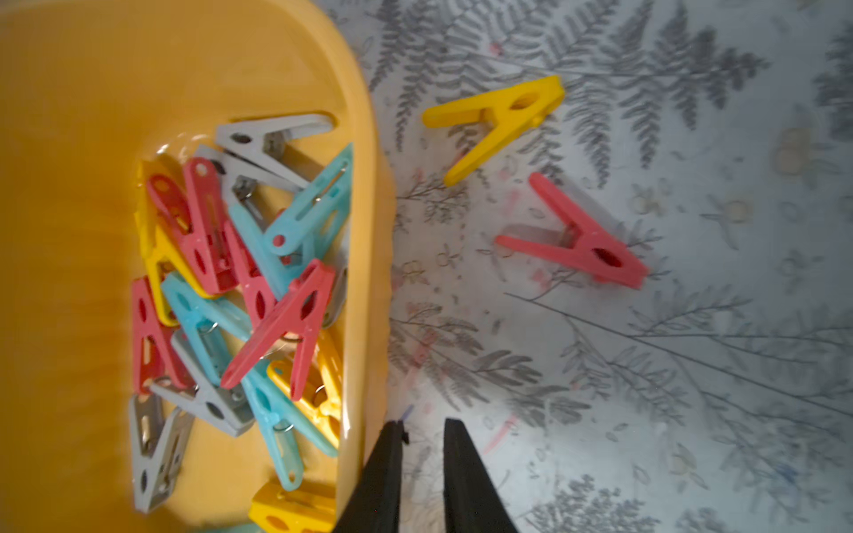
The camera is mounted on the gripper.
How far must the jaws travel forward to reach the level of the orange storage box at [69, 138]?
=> ~0.07 metres
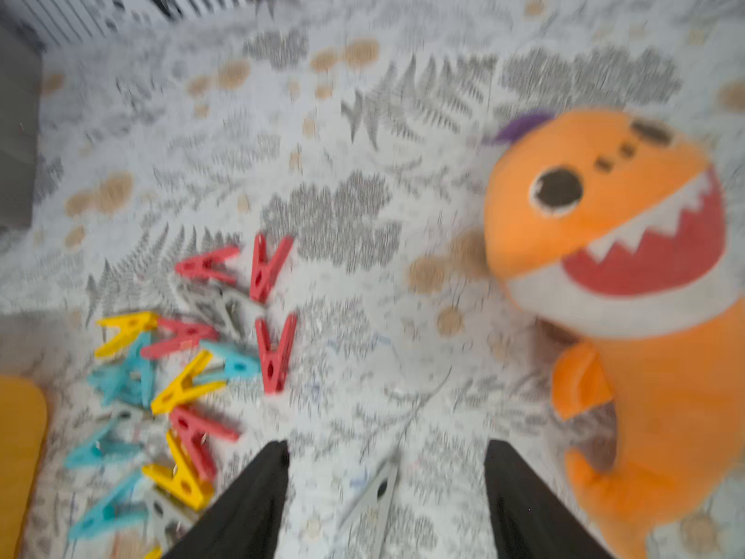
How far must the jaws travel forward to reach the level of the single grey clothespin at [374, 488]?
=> ~0.06 metres
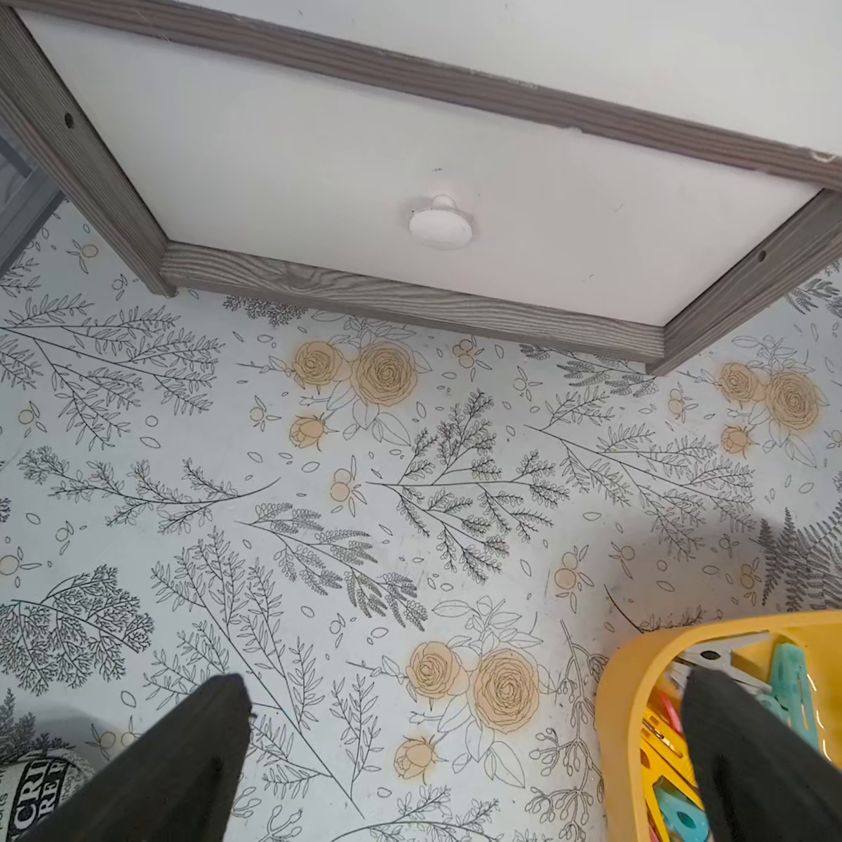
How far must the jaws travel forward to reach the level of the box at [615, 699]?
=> ~0.09 metres
